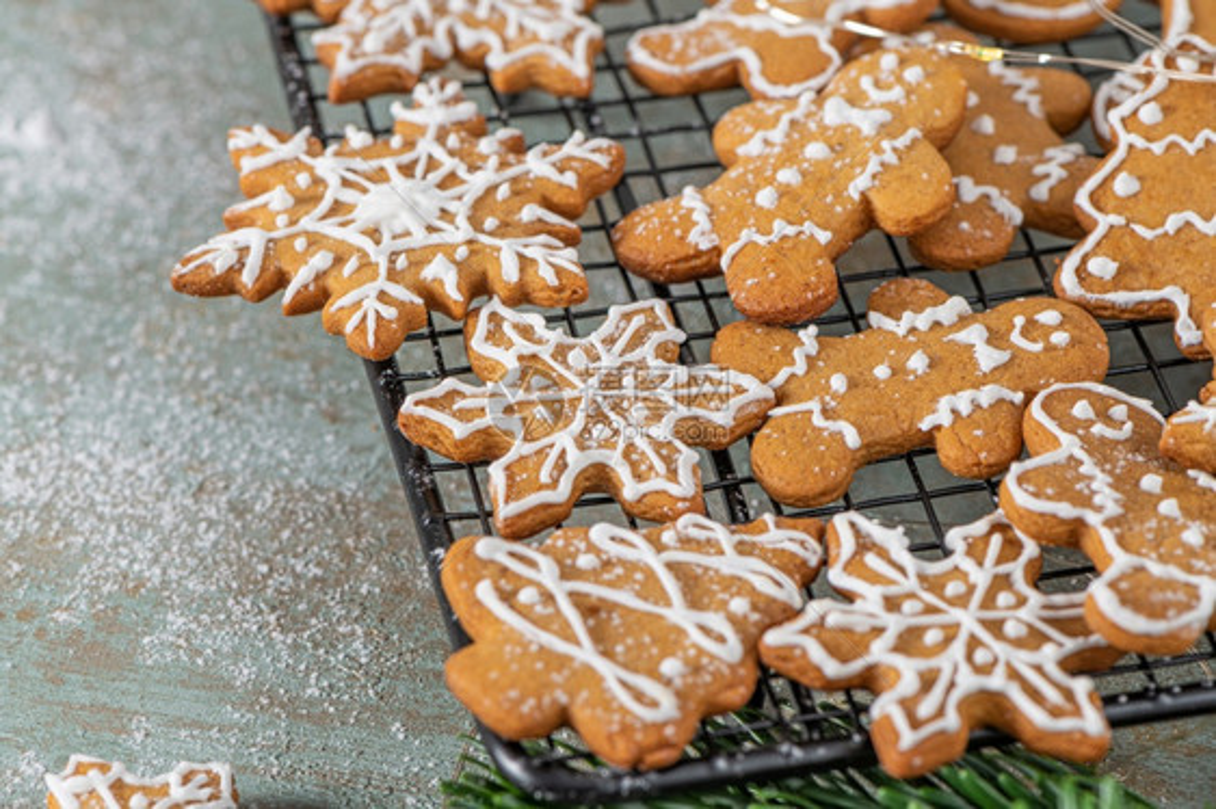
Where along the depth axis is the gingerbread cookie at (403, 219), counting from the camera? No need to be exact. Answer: ~0.47 m.
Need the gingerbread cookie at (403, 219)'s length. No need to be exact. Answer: ~0.09 m.
